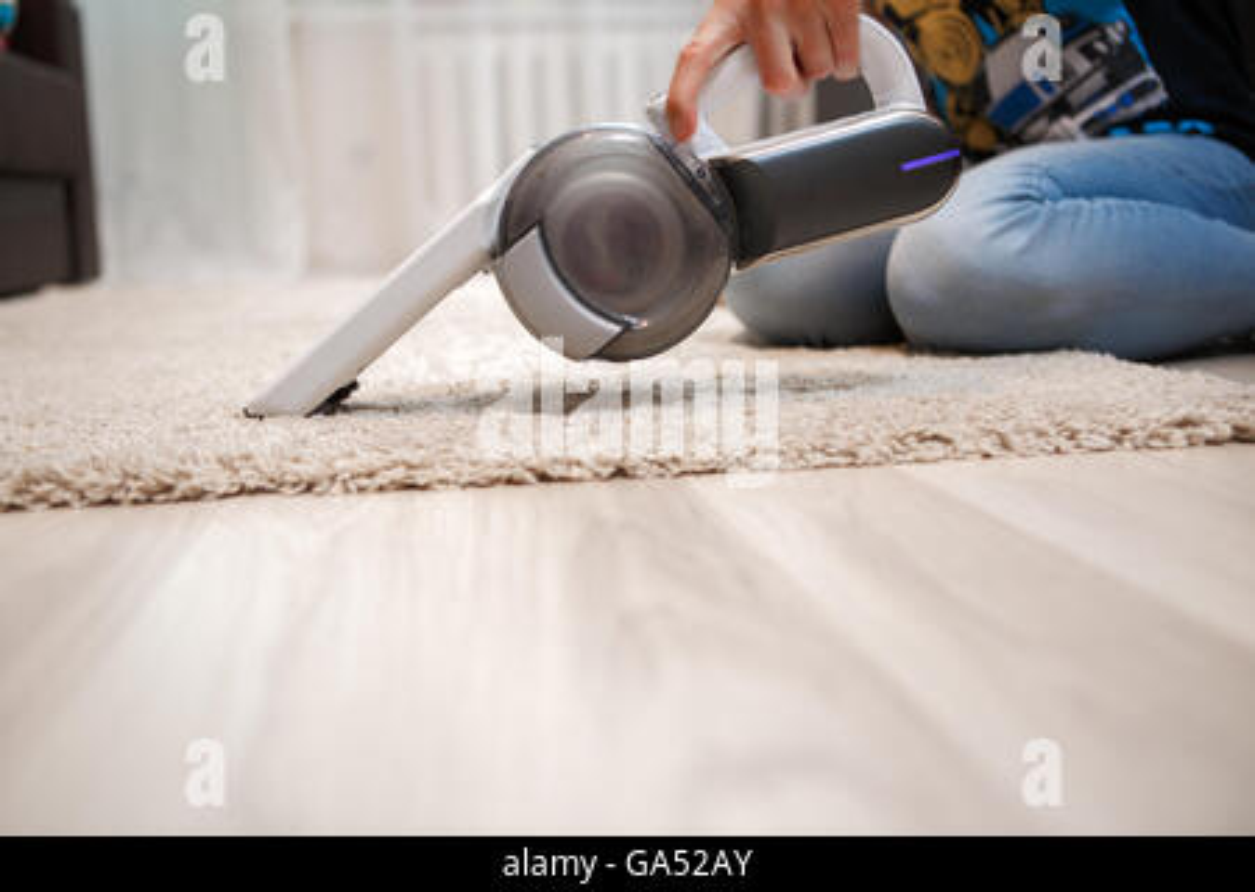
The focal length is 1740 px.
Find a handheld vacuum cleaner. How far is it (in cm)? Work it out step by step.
Position in the image: (653, 224)
Endpoints: (246, 408), (938, 124)
Apparent span = √((938 − 246)² + (408 − 124)²) = 748 px
Actual span ≈ 42.3 cm
Distance from the camera = focal length × actual span / apparent span = 1740 × 42.3 / 748 = 98.4 cm
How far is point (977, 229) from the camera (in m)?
1.233
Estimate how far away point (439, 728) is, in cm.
65.9
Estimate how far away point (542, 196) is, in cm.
96.5
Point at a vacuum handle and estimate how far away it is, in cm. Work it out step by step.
Position in the image: (746, 73)
Endpoints: (648, 112), (910, 62)
Apparent span = √((910 − 648)² + (112 − 62)²) = 267 px
Actual span ≈ 15.8 cm
Distance from the camera = focal length × actual span / apparent span = 1740 × 15.8 / 267 = 103.0 cm
